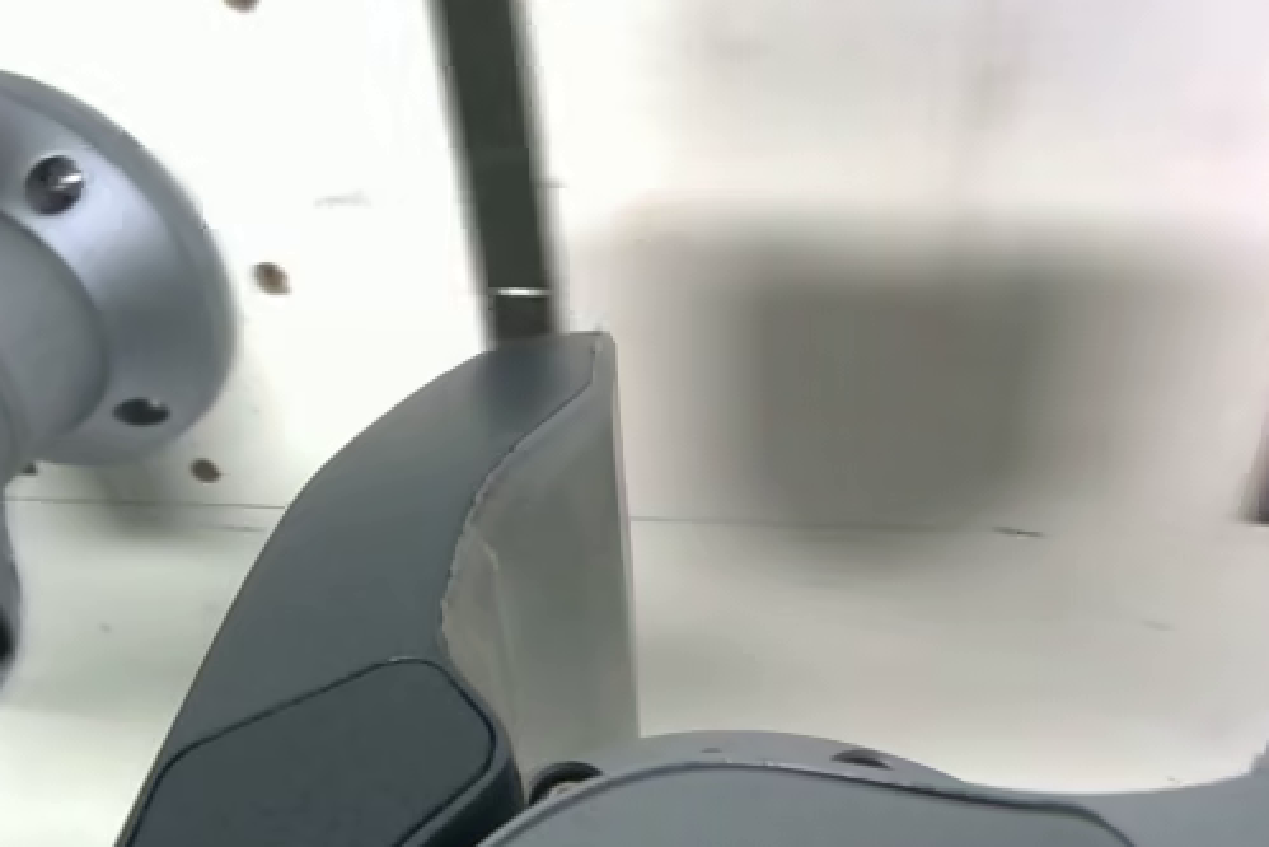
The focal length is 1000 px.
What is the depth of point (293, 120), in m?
0.222
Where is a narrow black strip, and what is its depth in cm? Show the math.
Position in the image: (484, 64)
Opposite edges: (453, 133), (531, 123)
Size in pixels = sqrt((531 - 453)^2 + (133 - 123)^2) = 79 px
True size: about 1.8 cm
Depth = focal length * true size / size in pixels = 1000 * 1.8 / 79 = 22.8 cm
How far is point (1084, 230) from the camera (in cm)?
21.3
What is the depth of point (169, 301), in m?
0.239
